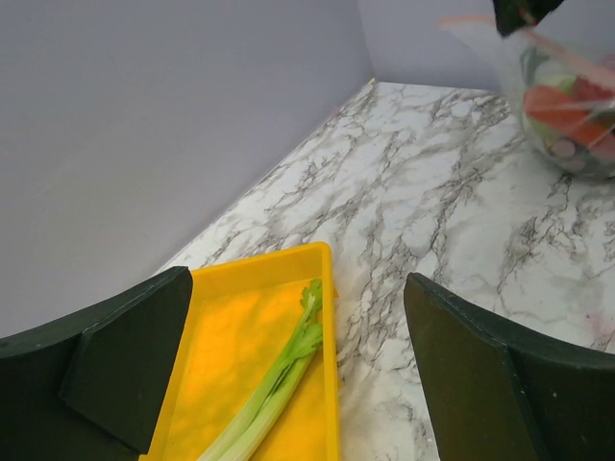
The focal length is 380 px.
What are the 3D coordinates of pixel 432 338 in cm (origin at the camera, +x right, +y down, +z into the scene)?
(3.7, 3.1, 11.3)

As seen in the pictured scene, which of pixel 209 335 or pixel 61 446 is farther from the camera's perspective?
pixel 209 335

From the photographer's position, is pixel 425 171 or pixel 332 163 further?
pixel 332 163

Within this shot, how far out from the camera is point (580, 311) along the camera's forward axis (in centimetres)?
40.7

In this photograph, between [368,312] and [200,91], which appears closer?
[368,312]

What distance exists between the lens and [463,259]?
1.644ft

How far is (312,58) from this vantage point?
80.4 centimetres

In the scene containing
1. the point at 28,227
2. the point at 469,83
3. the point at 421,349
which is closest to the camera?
the point at 421,349

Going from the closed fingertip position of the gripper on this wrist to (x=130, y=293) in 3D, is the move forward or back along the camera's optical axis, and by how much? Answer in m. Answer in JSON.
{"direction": "back", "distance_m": 0.036}

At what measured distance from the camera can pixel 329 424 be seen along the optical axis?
35.6cm

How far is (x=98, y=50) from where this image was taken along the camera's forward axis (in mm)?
528

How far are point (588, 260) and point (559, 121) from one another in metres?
0.17

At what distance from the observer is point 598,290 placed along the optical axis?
16.39 inches

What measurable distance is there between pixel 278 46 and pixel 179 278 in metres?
0.71

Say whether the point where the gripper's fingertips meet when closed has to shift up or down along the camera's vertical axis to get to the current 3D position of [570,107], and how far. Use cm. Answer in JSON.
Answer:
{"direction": "up", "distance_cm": 16.9}

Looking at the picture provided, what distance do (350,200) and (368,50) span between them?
472mm

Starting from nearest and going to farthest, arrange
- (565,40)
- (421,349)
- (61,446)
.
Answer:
(61,446) < (421,349) < (565,40)

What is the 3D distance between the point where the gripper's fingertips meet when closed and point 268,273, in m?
0.41

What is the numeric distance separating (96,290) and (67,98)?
311 mm

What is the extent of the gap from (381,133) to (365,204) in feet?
0.68

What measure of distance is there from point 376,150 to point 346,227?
0.667 ft

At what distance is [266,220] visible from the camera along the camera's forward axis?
0.70m

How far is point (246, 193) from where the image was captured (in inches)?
30.78

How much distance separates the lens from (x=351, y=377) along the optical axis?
442 millimetres

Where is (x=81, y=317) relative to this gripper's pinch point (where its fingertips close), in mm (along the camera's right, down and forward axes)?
(-51, 2, -56)

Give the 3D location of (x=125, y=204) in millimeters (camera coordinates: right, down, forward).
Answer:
(-309, -52, 627)

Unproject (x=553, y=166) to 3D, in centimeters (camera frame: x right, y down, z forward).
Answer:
(36.5, -10.3, 55.8)
